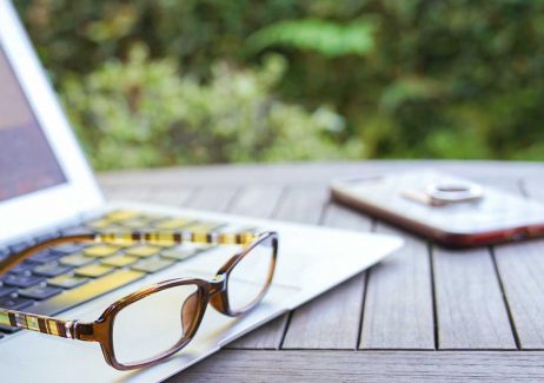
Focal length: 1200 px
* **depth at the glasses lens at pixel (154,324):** 504 mm
